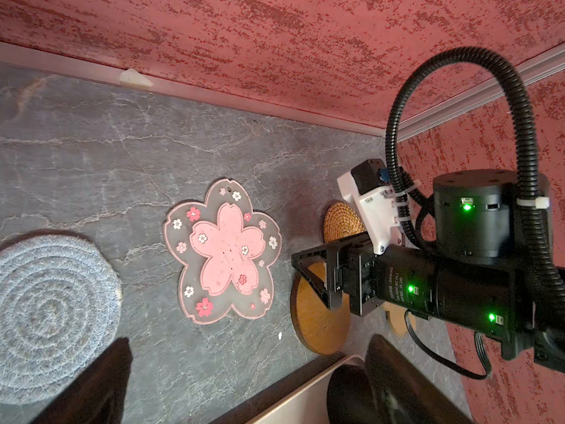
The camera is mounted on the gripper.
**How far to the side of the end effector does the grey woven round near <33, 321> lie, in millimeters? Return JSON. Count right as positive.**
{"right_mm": -157}

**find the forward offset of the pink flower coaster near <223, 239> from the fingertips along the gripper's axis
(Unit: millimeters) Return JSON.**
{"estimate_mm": 199}

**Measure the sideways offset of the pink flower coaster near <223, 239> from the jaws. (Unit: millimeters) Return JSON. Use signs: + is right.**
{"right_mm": -29}

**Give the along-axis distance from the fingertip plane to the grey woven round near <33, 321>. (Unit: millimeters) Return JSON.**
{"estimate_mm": 79}

